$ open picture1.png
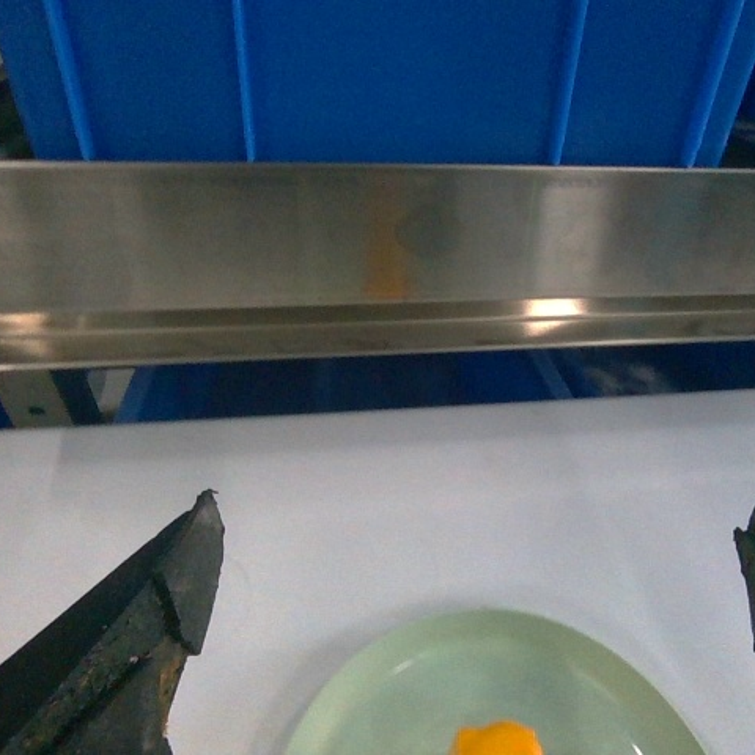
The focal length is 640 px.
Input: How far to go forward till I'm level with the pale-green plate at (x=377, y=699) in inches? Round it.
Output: 4 inches ahead.
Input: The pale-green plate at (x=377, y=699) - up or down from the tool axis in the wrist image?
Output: Shift down, then it points at the pale-green plate at (x=377, y=699).
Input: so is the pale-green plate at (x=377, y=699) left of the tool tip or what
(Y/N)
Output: Y
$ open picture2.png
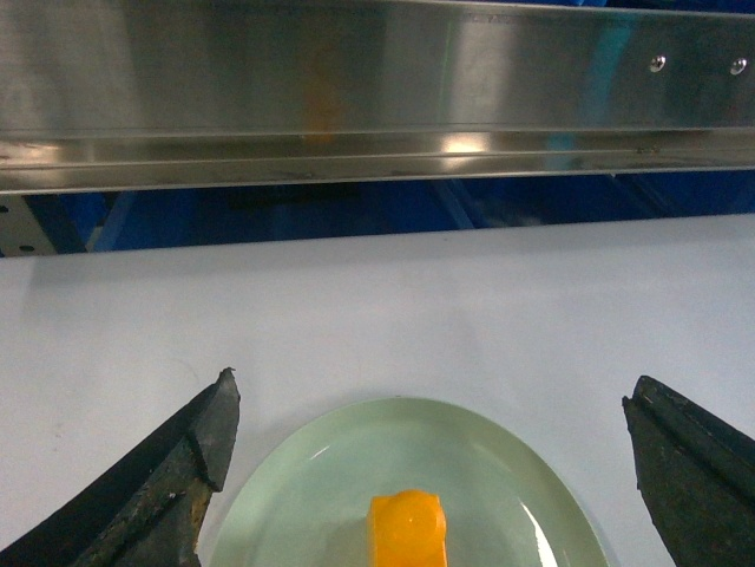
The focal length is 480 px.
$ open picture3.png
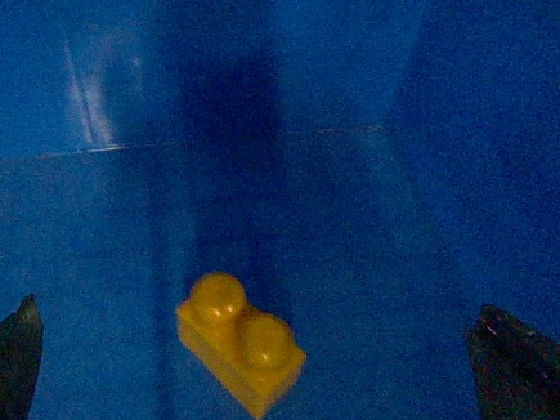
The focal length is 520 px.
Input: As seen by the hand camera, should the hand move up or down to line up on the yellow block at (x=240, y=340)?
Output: Down, in the image.
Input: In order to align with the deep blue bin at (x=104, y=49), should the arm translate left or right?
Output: From what I can see, left.
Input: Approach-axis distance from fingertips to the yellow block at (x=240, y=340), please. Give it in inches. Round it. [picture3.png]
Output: Approximately 4 inches.
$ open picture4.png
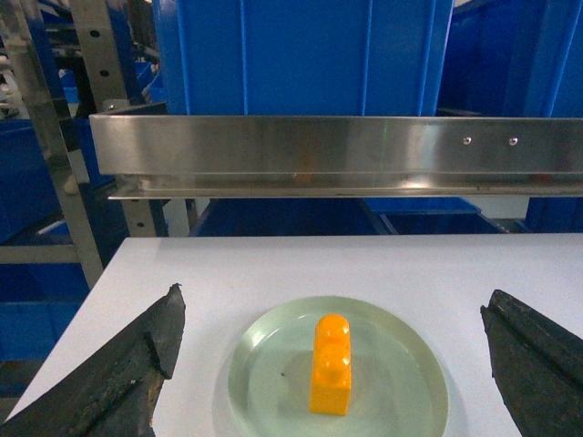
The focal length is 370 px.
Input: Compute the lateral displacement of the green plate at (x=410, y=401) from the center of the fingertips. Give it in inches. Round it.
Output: 3 inches to the right to line up with the green plate at (x=410, y=401).
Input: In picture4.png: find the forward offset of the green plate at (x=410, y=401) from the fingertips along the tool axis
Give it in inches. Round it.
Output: 4 inches forward.
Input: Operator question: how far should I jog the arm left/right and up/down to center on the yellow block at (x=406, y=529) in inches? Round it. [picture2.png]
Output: Just 0 inches to the left and 4 inches down.
